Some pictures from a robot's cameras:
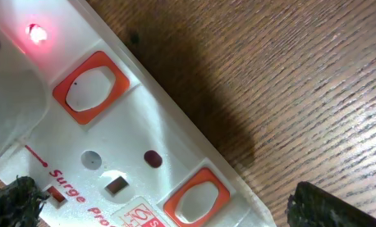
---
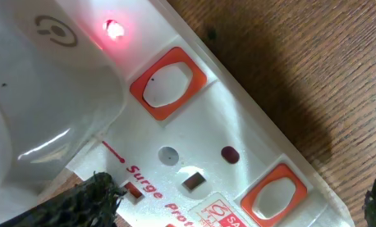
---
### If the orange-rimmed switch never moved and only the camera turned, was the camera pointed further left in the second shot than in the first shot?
Yes.

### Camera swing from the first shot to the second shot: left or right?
Left.

